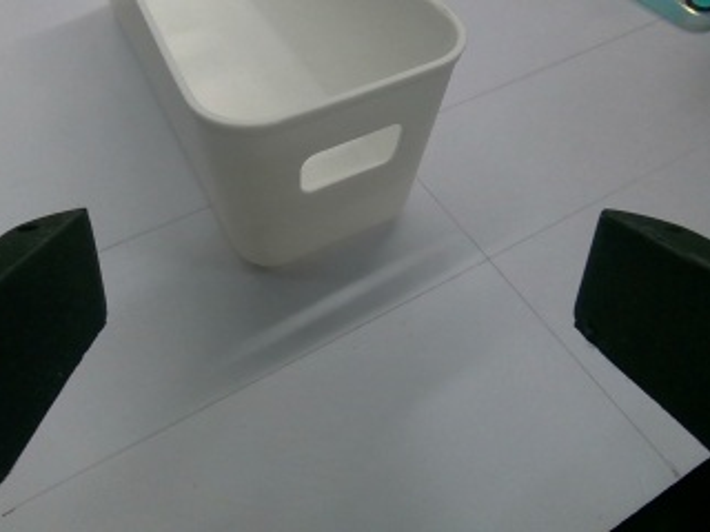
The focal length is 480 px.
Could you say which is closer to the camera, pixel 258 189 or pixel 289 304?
pixel 258 189

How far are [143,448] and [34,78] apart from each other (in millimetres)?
244

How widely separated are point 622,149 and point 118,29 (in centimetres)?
32.0

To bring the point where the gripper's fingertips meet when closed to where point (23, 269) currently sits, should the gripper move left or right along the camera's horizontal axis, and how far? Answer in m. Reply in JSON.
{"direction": "left", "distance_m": 0.042}

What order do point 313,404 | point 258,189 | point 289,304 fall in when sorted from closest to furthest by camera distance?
1. point 258,189
2. point 313,404
3. point 289,304

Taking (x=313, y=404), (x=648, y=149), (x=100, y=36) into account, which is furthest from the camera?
(x=100, y=36)

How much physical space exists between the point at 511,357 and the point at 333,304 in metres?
0.078

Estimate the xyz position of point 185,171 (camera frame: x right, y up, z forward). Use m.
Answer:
(-0.090, 0.050, 0.248)

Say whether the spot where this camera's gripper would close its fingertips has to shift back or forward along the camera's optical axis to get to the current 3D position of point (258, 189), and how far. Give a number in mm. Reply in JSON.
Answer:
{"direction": "forward", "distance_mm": 56}

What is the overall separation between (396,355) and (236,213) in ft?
0.288

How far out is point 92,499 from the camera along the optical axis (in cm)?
16.5

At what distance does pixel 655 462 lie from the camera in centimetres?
19.0

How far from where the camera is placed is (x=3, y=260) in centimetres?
6.5

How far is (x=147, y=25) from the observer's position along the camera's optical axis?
0.547 ft

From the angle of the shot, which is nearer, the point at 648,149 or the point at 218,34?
the point at 648,149

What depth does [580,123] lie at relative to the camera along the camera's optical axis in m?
0.284

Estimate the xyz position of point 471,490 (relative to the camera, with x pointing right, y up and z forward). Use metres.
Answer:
(0.042, -0.082, 0.179)

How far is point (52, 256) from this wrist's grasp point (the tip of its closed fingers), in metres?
0.055

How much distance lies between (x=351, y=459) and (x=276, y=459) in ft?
0.093

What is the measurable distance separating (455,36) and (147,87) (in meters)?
0.199

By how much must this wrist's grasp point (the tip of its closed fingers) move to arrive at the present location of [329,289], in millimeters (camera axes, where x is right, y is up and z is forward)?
(-6, -15, 110)

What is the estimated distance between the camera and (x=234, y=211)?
18.2 centimetres

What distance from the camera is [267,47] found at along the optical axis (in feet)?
0.987

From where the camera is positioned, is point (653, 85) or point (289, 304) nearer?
point (289, 304)

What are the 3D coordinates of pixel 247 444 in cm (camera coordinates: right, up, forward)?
(-4.1, -6.8, 18.0)

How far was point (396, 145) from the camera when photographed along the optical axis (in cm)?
18.3

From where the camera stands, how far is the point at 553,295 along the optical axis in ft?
0.738
